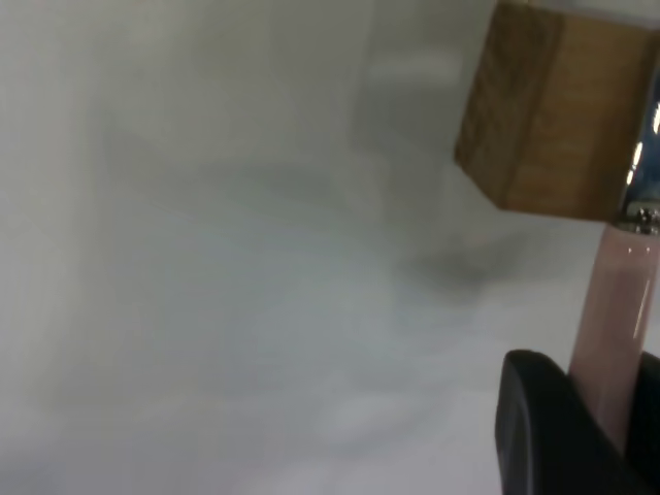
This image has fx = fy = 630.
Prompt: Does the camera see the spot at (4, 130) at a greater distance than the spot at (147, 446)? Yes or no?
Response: No.

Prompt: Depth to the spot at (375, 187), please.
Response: 5.8 inches.

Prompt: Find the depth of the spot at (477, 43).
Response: 5.4 inches.

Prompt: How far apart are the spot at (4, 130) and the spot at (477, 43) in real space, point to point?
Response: 4.0 inches.

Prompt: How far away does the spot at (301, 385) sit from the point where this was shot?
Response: 6.6 inches.

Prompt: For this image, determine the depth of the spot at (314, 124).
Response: 5.5 inches.

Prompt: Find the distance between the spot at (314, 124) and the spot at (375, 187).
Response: 0.8 inches.

